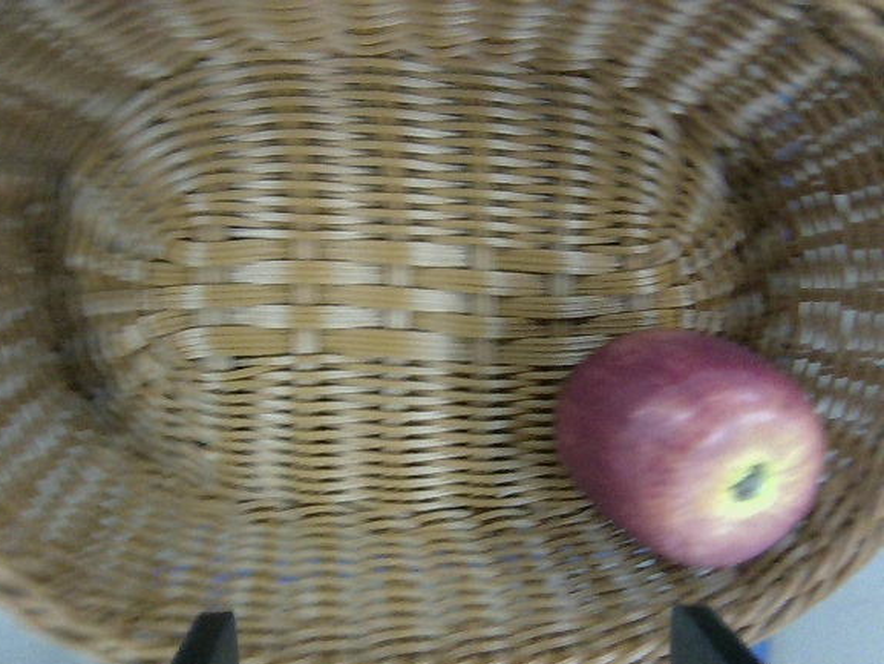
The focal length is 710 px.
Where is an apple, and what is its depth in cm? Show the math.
Pixel: (688, 437)
Edge pixels: (588, 357), (794, 524)
Apparent span = sqrt((794 - 588)^2 + (524 - 357)^2) = 265 px
Physical span ≈ 8.6 cm
Depth = focal length * physical span / apparent span = 710 * 8.6 / 265 = 23.0 cm
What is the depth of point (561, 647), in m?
0.25
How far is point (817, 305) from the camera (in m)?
0.27
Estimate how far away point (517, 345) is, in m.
0.27
